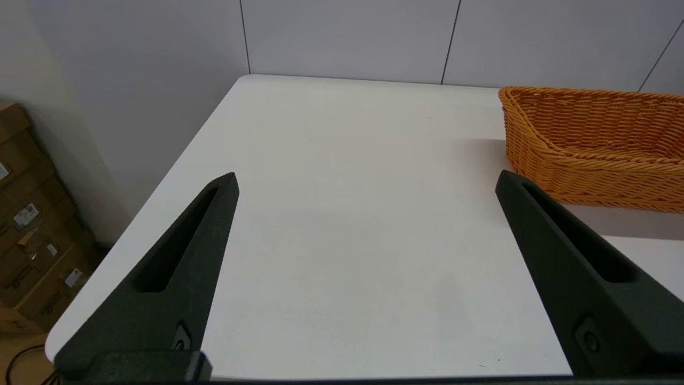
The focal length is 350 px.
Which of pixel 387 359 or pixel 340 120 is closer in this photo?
pixel 387 359

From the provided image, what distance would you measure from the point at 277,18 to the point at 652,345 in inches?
27.29

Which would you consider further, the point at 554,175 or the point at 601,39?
the point at 601,39

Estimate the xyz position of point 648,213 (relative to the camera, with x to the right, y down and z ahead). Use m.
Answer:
(0.400, 0.022, 0.453)

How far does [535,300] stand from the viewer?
34.1 cm

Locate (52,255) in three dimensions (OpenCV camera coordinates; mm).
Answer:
(-842, 166, 975)

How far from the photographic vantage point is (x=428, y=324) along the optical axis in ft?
1.030

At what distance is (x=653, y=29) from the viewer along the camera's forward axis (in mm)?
638

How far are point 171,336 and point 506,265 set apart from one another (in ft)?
1.211

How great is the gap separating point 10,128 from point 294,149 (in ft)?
2.554

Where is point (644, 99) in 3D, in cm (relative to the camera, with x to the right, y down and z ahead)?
(44.6, -14.7, 51.2)

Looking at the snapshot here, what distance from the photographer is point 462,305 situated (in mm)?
332

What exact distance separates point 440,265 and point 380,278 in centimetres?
6.8

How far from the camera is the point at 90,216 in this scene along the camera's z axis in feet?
3.419

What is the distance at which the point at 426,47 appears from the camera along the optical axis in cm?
66.5

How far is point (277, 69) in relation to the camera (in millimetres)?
693

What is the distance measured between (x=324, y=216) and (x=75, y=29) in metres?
0.631

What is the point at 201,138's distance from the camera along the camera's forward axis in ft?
1.678

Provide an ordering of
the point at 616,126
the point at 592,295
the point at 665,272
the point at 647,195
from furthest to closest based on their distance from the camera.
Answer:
the point at 616,126 → the point at 647,195 → the point at 665,272 → the point at 592,295

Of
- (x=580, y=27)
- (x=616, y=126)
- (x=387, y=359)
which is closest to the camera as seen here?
(x=387, y=359)

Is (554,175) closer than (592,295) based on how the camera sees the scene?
No

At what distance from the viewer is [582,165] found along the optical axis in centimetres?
38.4

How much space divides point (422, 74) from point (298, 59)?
0.827 ft
